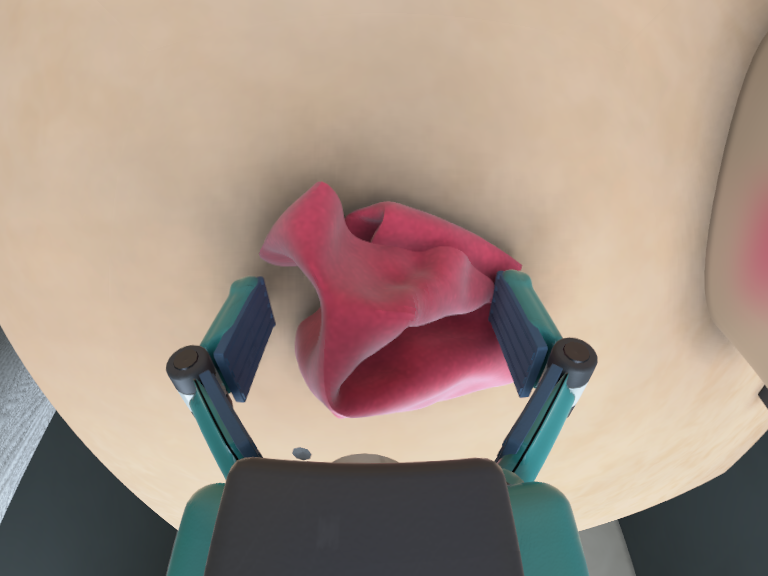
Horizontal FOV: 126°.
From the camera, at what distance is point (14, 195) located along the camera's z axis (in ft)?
0.38

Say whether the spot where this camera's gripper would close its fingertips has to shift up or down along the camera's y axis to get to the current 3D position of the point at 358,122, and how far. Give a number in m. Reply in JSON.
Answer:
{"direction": "up", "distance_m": 0.064}

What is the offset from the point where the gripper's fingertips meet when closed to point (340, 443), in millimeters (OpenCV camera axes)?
(-29, 103, 89)

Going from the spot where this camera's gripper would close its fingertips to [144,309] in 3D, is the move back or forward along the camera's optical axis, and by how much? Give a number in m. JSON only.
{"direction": "forward", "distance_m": 0.023}

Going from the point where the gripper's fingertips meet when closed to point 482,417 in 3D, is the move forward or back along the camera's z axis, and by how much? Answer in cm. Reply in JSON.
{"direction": "forward", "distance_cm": 7.6}

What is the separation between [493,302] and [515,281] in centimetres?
1.7

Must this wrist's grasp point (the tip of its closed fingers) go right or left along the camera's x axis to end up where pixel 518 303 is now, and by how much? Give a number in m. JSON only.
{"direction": "right", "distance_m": 0.047}

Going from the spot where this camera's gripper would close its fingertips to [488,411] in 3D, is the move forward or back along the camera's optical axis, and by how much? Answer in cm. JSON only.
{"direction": "forward", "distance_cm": 7.2}

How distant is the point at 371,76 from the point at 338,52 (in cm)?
1.5

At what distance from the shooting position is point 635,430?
0.25 m

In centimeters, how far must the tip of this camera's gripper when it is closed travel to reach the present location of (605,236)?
11.0

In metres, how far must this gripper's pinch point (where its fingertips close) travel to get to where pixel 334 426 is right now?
0.12

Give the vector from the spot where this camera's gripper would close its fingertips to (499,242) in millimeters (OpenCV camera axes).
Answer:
(51, -25, 6)

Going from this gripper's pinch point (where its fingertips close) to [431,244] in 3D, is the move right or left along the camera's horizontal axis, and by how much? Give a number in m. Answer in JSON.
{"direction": "right", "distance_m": 0.019}

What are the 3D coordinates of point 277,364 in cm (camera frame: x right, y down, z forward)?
(-5.8, 4.1, 18.1)

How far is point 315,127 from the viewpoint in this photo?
116 mm

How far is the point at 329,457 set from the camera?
0.24m

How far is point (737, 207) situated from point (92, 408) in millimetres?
473

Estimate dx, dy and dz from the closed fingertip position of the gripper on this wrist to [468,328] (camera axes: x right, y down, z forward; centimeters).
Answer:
(3.7, 1.2, 0.7)

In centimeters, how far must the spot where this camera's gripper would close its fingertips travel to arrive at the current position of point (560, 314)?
9.8
